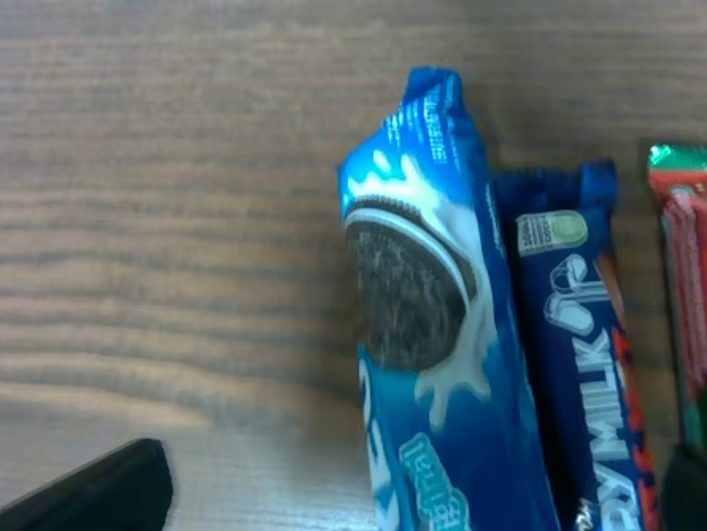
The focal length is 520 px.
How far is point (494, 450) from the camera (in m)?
0.114
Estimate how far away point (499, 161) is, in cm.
17.1
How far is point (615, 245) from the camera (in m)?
0.162
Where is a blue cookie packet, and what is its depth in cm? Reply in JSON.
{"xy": [466, 519], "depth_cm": 11.2}
